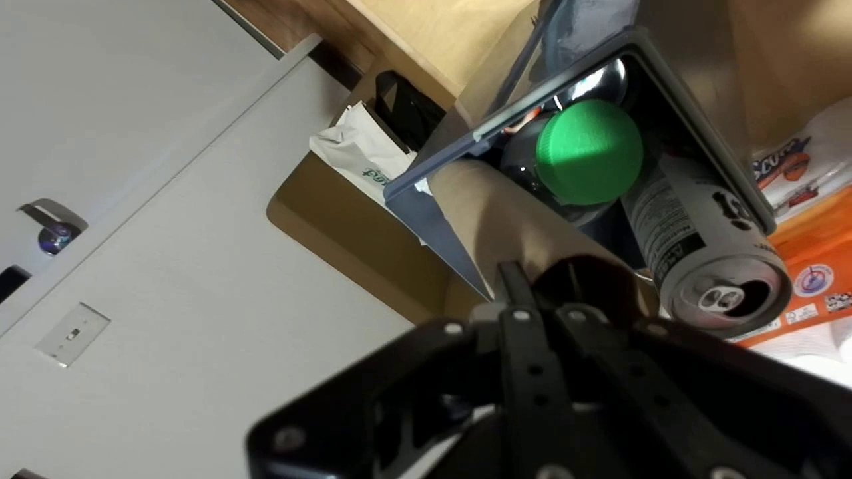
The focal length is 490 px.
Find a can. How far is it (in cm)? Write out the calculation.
Position in the image: (717, 268)
Endpoints: (653, 277), (748, 212)
Size in the image = √((748 - 653)² + (277 - 212)²) = 115 px
Actual size ≈ 5.5 cm
Depth = focal length × actual size / size in the image = 490 × 5.5 / 115 = 23.4 cm
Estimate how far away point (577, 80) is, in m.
0.254
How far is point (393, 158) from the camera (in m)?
1.123
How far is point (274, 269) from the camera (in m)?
1.229
